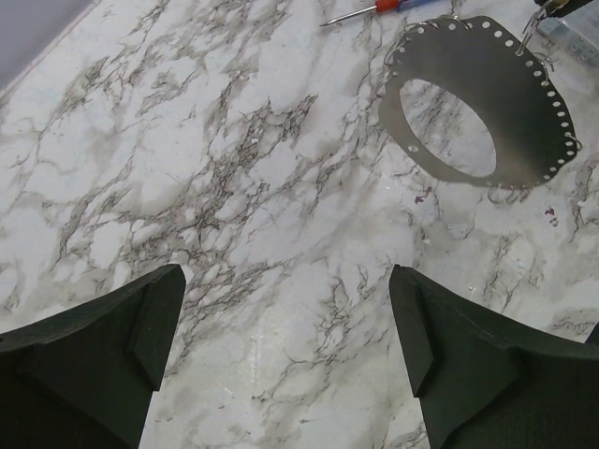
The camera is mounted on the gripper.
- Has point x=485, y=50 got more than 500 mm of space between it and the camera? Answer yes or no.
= No.
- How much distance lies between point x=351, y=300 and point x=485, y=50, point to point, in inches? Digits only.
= 9.7
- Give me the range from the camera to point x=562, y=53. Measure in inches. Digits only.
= 16.6
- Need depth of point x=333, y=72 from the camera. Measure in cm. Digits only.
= 43.8
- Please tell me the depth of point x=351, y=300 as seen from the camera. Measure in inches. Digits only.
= 14.9
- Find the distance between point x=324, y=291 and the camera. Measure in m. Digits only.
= 0.382
